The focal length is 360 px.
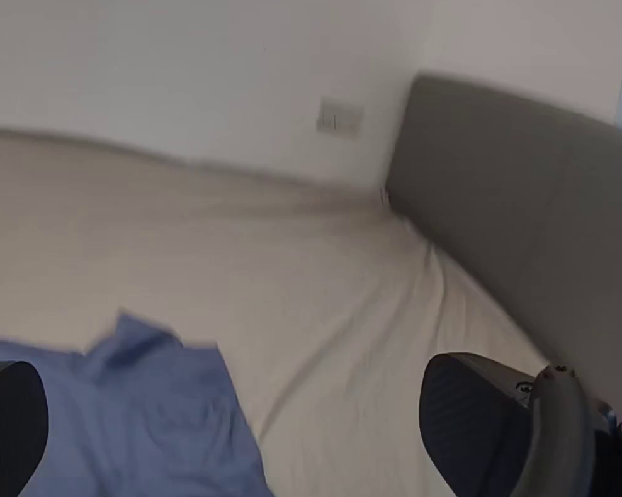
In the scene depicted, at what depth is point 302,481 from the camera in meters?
0.374

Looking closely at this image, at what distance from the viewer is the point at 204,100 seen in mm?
1112

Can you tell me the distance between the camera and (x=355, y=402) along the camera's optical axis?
19.88 inches

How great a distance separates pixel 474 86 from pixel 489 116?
0.431 ft

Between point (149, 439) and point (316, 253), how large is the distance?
0.589 m

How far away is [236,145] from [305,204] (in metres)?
0.348

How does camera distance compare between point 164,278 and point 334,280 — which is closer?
point 164,278

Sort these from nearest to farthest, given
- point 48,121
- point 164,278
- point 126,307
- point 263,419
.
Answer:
1. point 263,419
2. point 126,307
3. point 164,278
4. point 48,121

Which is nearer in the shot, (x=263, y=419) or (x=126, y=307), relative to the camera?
(x=263, y=419)

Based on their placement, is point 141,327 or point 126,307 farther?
point 126,307

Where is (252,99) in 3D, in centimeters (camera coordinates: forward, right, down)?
(116.1, -19.3, -51.7)

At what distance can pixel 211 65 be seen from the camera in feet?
3.468

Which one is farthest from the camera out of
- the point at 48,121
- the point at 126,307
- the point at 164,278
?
the point at 48,121

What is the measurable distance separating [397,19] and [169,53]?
0.860 meters

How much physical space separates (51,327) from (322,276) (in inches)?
21.20

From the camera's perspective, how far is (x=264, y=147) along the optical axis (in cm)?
126.8

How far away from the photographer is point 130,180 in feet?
2.970

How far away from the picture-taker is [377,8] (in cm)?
111.9

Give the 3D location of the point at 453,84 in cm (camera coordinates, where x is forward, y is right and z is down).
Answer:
(107.1, 50.1, -51.8)

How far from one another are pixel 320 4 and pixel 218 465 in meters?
1.299

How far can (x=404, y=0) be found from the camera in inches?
44.46

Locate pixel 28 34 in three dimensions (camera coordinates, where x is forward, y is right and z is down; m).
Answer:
(0.776, -0.917, -0.703)

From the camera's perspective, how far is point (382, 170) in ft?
4.820
